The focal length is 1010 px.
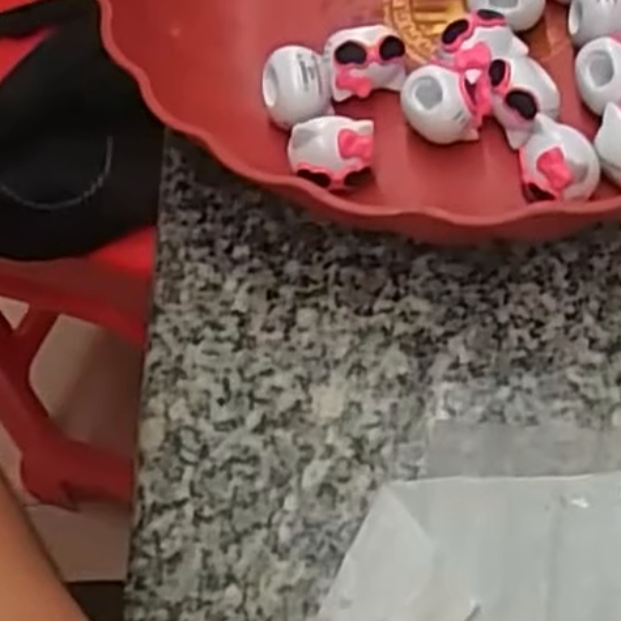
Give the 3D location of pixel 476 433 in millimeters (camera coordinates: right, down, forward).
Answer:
(45, 33, 269)

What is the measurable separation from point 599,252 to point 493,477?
0.077 m

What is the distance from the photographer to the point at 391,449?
27.3 centimetres

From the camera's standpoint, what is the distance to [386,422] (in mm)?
277

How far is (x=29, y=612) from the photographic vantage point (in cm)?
24.8

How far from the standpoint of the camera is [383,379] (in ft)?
0.931

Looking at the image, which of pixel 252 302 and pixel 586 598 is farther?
pixel 252 302

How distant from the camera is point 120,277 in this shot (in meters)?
0.667

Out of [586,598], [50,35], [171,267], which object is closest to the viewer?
[586,598]

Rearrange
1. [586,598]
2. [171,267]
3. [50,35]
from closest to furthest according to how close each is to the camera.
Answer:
[586,598] → [171,267] → [50,35]

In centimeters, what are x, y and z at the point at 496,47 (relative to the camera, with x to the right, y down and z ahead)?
(5.8, -8.3, 31.0)

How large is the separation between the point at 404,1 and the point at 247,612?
0.701 ft

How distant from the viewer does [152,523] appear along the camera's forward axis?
0.902 feet

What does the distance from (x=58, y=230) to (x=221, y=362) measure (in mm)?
378

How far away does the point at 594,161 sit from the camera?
11.17 inches

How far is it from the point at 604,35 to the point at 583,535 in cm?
15.3

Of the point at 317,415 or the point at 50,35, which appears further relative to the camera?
the point at 50,35

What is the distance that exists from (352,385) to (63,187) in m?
0.398

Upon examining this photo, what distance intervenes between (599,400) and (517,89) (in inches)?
3.82

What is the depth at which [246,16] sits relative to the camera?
36.7 centimetres

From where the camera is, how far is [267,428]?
11.12 inches

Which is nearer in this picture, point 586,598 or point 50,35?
point 586,598

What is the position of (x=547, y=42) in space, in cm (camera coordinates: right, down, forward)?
(8.1, -9.2, 33.4)
